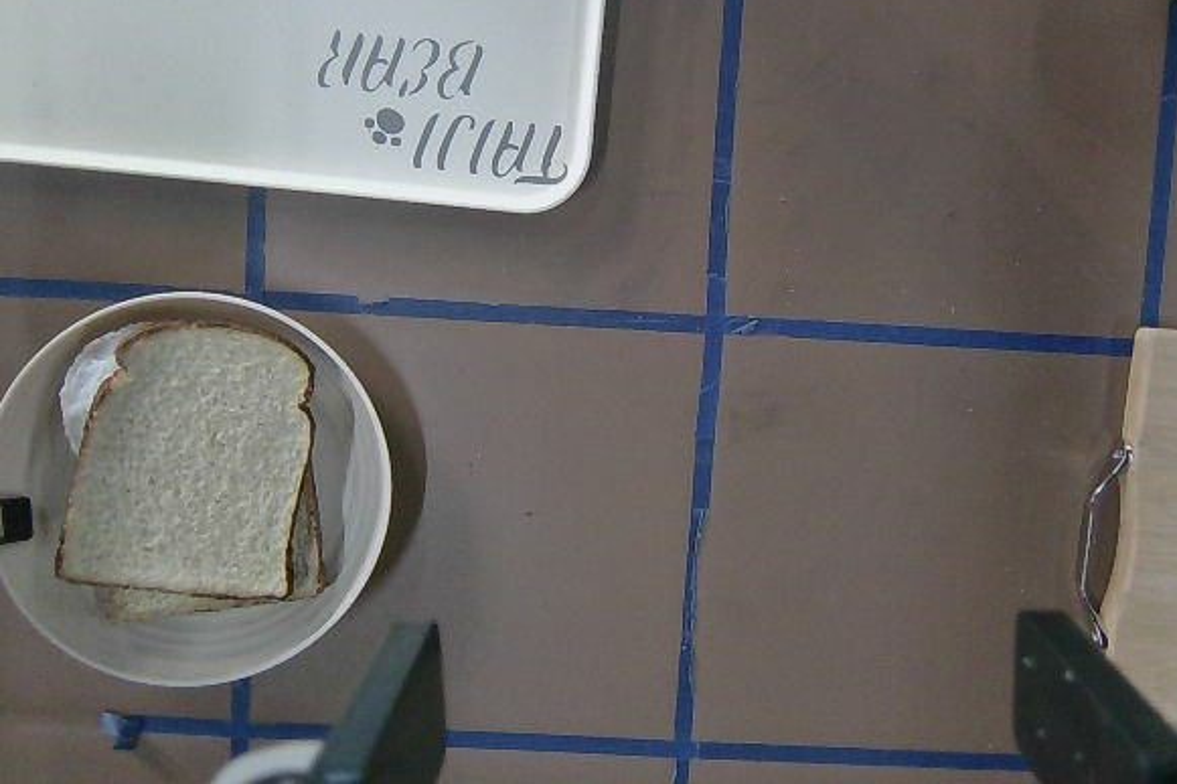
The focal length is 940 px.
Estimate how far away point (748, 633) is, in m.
0.520
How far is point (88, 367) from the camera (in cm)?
47.9
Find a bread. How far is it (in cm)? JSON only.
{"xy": [191, 479], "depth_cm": 46.9}
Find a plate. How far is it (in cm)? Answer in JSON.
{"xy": [213, 647], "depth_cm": 49.9}
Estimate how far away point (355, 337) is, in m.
0.502
